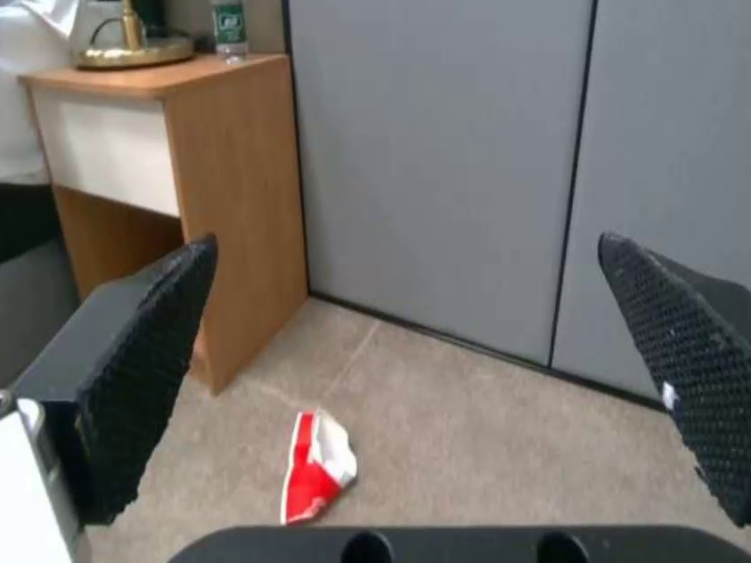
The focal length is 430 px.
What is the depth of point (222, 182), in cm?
74.2
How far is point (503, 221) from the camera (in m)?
0.748
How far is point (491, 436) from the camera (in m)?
0.697
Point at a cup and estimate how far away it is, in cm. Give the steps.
Position in the image: (319, 464)
Opposite edges: (288, 463), (356, 475)
Size in the image = √((356 − 288)² + (475 − 463)²) = 69 px
Actual size ≈ 10.9 cm
Depth = focal length × actual size / size in the image = 430 × 10.9 / 69 = 67.9 cm
